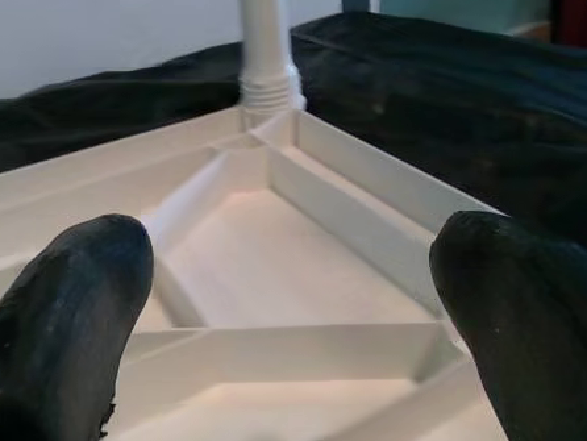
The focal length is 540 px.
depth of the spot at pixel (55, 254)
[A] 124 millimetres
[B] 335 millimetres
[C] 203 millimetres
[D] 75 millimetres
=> D
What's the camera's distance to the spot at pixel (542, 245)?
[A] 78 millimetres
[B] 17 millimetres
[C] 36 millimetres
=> A
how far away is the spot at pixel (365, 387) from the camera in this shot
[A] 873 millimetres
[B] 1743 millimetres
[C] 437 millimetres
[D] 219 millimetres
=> D
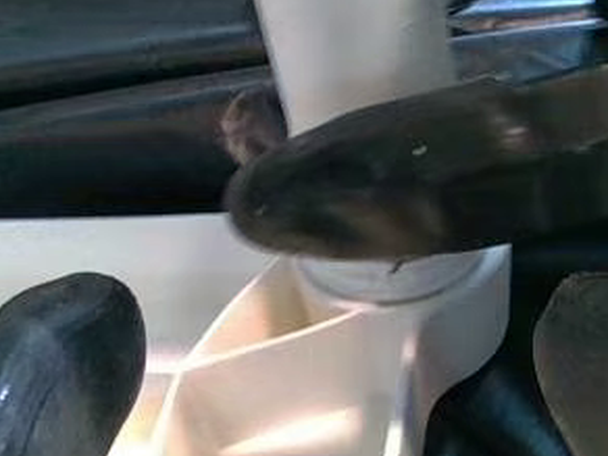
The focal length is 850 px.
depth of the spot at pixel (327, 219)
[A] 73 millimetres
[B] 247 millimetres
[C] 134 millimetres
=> C
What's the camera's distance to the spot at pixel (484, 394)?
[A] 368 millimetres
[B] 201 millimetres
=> B
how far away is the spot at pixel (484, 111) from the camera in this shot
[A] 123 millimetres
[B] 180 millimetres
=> A
